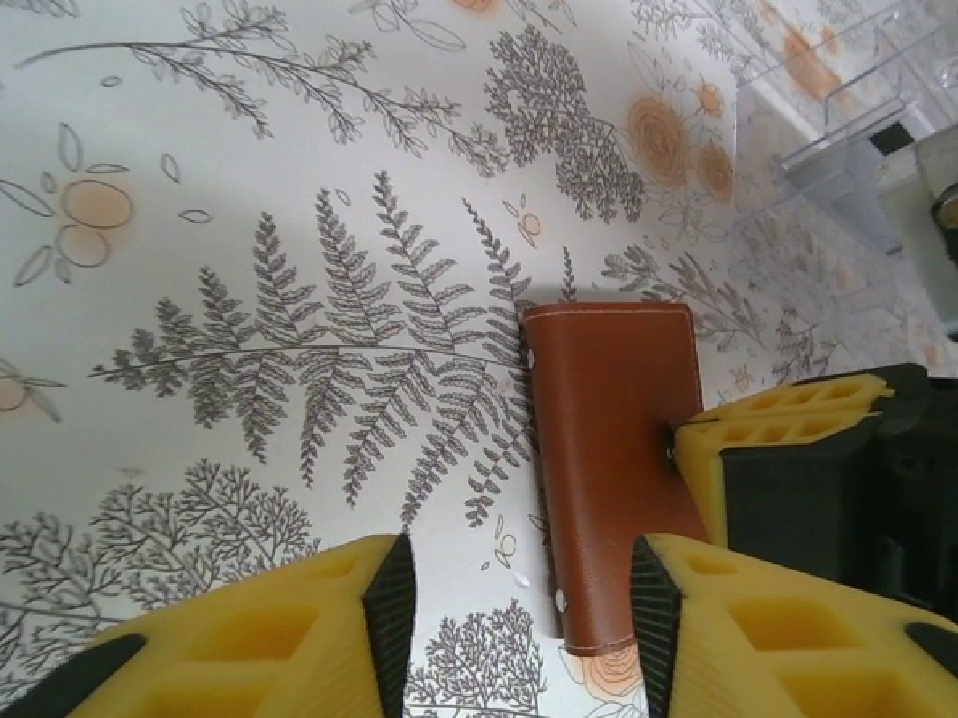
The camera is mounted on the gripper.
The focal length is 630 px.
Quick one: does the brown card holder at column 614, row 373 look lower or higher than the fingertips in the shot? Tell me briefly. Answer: In the shot, the brown card holder at column 614, row 373 appears higher than the fingertips.
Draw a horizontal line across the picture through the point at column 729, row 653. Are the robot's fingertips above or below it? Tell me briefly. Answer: The robot's fingertips appear above the point at column 729, row 653 in the picture.
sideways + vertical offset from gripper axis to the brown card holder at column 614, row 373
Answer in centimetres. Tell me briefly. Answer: Move the gripper 3.1 centimetres right and 2.9 centimetres down.
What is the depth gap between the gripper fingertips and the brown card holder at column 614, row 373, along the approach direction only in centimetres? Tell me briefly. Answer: 10.9 centimetres ahead.
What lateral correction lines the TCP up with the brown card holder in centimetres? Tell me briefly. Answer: Close to 3.1 centimetres right.
